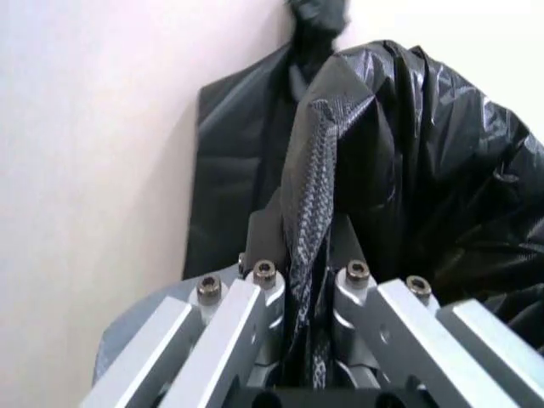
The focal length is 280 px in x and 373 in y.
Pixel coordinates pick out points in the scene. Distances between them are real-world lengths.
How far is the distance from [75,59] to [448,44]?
0.53m

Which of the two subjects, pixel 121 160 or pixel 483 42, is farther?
pixel 483 42

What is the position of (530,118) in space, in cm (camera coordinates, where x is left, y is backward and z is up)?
(-53.6, -56.6, 13.6)

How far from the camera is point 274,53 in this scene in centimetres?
33.5

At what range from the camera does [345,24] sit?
13.42 inches

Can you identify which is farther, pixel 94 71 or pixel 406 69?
pixel 94 71

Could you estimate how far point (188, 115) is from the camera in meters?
0.33

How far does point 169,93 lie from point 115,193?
0.11 m

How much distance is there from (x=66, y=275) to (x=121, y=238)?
66mm

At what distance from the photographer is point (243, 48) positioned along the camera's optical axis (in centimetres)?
34.0

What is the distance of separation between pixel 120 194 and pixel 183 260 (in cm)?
10.0

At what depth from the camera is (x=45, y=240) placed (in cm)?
30.3

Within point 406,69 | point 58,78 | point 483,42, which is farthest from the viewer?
point 483,42

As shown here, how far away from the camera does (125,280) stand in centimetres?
34.3

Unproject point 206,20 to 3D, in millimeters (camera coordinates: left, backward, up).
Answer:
(74, -320, 163)

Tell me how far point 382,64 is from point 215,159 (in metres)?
0.20

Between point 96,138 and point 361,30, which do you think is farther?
point 361,30

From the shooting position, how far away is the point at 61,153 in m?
0.29

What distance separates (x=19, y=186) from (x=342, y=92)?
1.111 ft

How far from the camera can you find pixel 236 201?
1.066ft

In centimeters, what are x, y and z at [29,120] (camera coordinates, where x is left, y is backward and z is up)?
(24.6, -27.8, 6.6)

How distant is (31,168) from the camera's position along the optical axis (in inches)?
11.27

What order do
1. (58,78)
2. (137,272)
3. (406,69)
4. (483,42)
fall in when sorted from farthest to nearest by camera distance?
(483,42) → (137,272) → (58,78) → (406,69)
